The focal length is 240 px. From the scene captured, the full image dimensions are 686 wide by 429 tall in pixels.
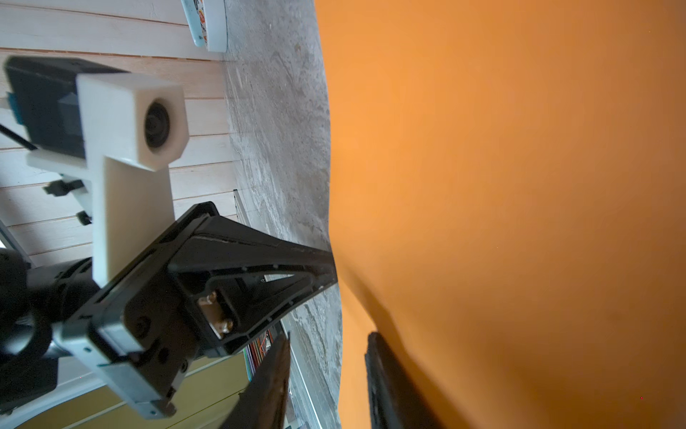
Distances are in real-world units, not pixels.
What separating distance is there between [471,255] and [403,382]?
0.04 meters

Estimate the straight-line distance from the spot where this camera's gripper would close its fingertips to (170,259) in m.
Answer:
0.08

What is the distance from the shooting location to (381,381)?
7.2 cm

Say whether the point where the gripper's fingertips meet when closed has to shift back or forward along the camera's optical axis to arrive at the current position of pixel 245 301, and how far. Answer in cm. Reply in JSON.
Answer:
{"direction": "forward", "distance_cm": 4.1}

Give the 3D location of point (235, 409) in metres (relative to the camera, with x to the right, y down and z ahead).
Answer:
(-0.025, 0.049, 0.063)

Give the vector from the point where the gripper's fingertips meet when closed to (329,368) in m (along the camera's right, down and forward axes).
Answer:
(-0.001, 0.063, 0.093)

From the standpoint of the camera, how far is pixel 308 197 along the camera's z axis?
15.4cm

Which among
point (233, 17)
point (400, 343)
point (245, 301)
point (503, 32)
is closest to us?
point (503, 32)

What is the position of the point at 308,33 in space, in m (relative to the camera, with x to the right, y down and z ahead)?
(-0.010, -0.075, 0.107)

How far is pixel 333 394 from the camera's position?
19.3 cm

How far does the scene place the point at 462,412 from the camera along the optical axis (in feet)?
0.24

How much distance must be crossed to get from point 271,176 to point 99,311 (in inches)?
6.37

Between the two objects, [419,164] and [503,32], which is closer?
[503,32]

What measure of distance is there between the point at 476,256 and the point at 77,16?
58.7 centimetres

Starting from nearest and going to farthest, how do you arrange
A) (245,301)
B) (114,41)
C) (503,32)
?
1. (503,32)
2. (245,301)
3. (114,41)

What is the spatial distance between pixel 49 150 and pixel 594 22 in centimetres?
15.8

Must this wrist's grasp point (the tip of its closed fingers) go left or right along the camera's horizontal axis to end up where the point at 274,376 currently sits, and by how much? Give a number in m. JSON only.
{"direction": "left", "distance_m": 0.018}

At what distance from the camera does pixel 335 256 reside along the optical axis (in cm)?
12.4

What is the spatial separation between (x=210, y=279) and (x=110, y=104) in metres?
0.07

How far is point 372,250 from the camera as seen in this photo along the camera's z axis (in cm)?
9.8

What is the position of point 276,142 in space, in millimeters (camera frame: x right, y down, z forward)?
(-43, -52, 193)

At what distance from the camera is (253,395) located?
0.216 feet

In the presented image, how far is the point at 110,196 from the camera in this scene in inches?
3.88

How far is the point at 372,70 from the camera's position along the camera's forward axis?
0.07 m

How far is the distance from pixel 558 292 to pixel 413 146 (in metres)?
0.04

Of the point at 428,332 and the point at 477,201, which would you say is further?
the point at 428,332

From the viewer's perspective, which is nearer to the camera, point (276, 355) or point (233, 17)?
point (276, 355)
